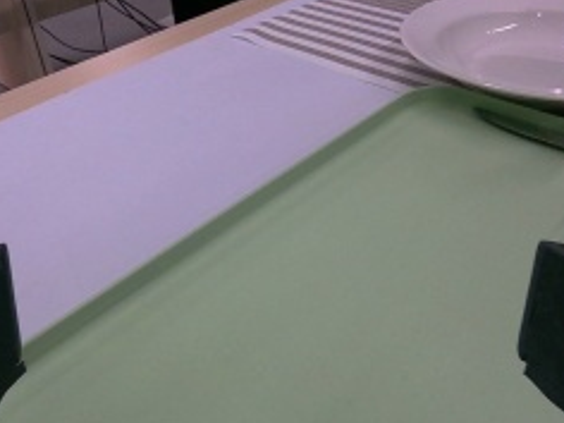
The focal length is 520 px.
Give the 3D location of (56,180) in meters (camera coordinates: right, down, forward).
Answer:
(-0.153, -0.021, 0.338)

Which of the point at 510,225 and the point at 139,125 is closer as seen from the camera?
the point at 510,225

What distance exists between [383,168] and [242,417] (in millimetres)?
191

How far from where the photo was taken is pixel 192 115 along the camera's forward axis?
403mm

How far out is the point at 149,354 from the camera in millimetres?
230

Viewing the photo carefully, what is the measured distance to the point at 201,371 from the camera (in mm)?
224

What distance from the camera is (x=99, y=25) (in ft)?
5.348

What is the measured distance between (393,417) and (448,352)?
0.139ft

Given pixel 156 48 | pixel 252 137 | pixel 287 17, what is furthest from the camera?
pixel 287 17

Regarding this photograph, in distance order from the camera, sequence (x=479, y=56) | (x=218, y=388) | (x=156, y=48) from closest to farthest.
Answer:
(x=218, y=388) → (x=479, y=56) → (x=156, y=48)

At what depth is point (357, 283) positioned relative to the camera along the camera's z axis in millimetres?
265

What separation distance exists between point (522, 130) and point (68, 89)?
36.9cm

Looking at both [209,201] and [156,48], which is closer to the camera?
[209,201]

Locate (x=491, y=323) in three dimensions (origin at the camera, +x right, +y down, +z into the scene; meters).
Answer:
(0.095, 0.052, 0.247)

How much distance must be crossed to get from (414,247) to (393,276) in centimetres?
2.6

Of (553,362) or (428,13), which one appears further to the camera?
(428,13)

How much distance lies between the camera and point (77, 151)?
1.201 feet

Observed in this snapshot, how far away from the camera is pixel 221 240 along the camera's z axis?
289mm

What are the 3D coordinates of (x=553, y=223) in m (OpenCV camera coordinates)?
(0.147, 0.007, 0.299)

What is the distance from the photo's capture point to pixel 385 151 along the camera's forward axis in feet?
1.171

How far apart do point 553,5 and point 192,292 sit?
40.5cm

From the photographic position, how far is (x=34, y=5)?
4.029 ft

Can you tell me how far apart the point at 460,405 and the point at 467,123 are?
22.6 centimetres
